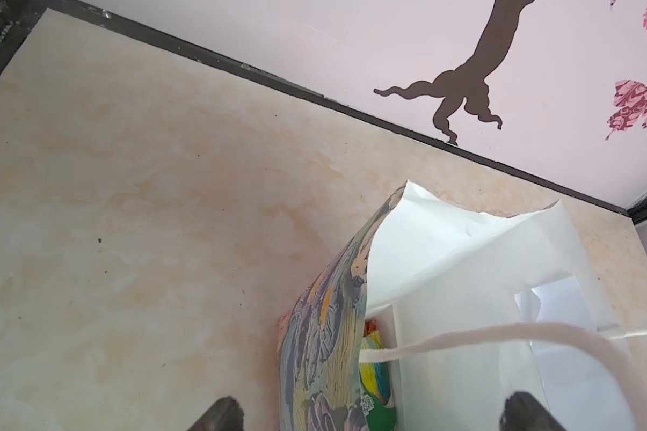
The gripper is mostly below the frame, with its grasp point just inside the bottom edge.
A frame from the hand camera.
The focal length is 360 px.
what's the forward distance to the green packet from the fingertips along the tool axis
The green packet: 17.9 centimetres.

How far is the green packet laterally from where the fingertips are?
My estimate is 0.6 centimetres right.

